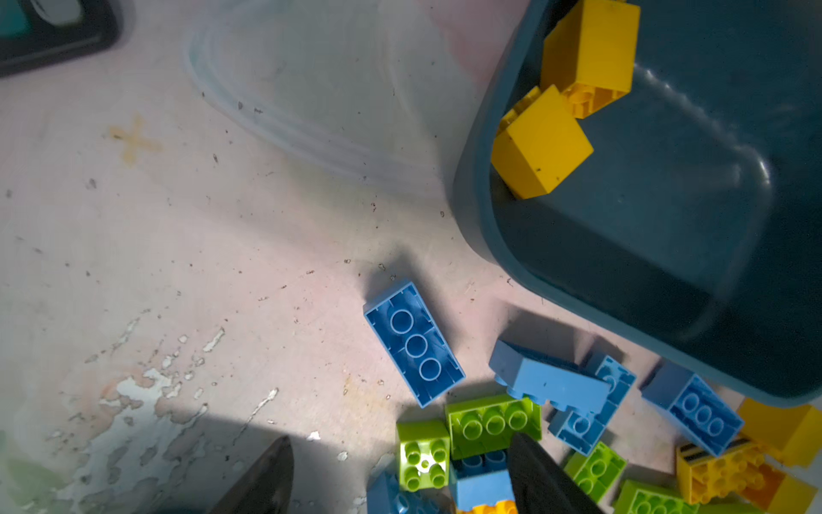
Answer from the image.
Moving the blue brick located at [398, 315] over to the yellow brick located at [589, 49] requires a horizontal shift in the frame to the right.
the on-screen vertical direction for getting the lime green brick located at [486, 420] to the blue brick located at [398, 315] is up
Vertical direction of the yellow brick located at [589, 49] from the blue brick located at [398, 315] in the frame: up
Sideways direction for the lime green brick located at [486, 420] to reach alignment with the gripper, in image terms: left.
